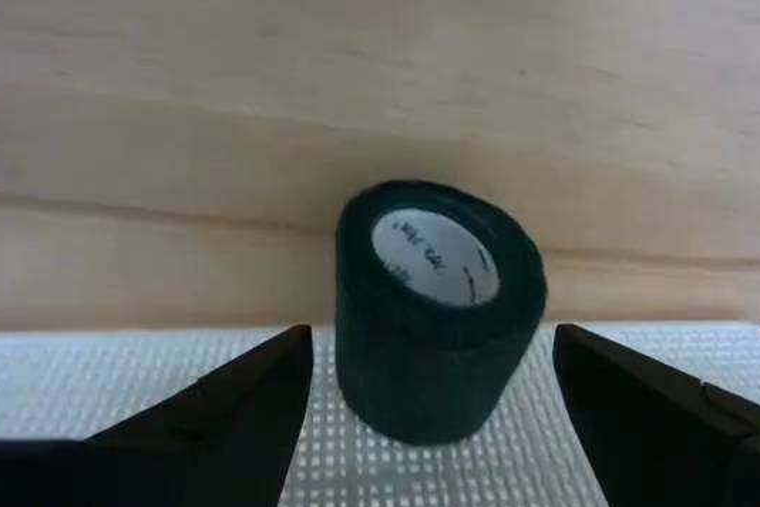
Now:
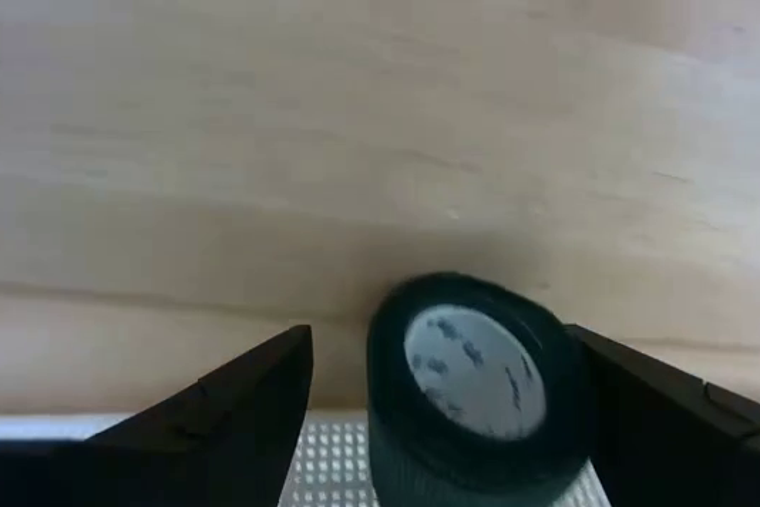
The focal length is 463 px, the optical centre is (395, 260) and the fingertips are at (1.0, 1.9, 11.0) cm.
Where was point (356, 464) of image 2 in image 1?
[325, 371]
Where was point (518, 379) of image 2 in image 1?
[475, 274]
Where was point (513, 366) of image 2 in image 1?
[470, 264]
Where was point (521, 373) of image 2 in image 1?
[477, 265]
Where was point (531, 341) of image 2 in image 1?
[486, 233]
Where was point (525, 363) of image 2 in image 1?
[481, 253]
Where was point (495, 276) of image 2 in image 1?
[450, 183]
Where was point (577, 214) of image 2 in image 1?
[519, 116]
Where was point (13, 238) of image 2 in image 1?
out of view
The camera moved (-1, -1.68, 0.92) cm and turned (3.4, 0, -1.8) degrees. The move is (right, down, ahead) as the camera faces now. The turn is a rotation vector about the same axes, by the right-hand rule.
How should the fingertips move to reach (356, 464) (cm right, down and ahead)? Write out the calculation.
Match in image 1: (325, 371)
Lens distortion: small
Without the rotation = (325, 371) rotated by (-3.4, 0, 1.8) degrees = (320, 398)
Disparity in y = 398 - 464 = -66 px
Pixels from centre = 398 - 260 = 138 px
Depth = (focal length * move down - pixels from centre * move ahead) / disparity = (463 * (-1.68) - 138 * 0.92) / (-66) = (-777.84 - 126.96) / (-66) = -904.8 / (-66) = 13.7 cm
Right of the camera = (x - centre x) * depth / focal length = (356 - 395) * 13.7 / 463 = -1.2 cm
Down from the camera = (y - centre y) * depth / focal length = (464 - 260) * 13.7 / 463 = 6.0 cm
Offset = (right, down, depth) - fingertips = (-1.2, 6.0, 13.7) - (1.0, 1.9, 11.0) = (-2.2, 4.1, 2.7) cm
Between the fingers? no
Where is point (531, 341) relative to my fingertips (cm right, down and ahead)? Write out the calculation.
Match in image 1: (486, 233)
Lens distortion: small
Without the rotation = (486, 233) rotated by (-3.4, 0, 1.8) degrees = (486, 263)
Disparity in y = 263 - 341 = -78 px
Pixels from centre = 263 - 260 = 3 px
Depth = (focal length * move down - pixels from centre * move ahead) / disparity = (463 * (-1.68) - 3 * 0.92) / (-78) = (-777.84 - 2.76) / (-78) = -780.6 / (-78) = 10.0 cm
Right of the camera = (x - centre x) * depth / focal length = (531 - 395) * 10.0 / 463 = 2.9 cm
Down from the camera = (y - centre y) * depth / focal length = (341 - 260) * 10.0 / 463 = 1.7 cm
Offset = (right, down, depth) - fingertips = (2.9, 1.7, 10.0) - (1.0, 1.9, 11.0) = (1.9, -0.2, -1.0) cm
Between the fingers? yes
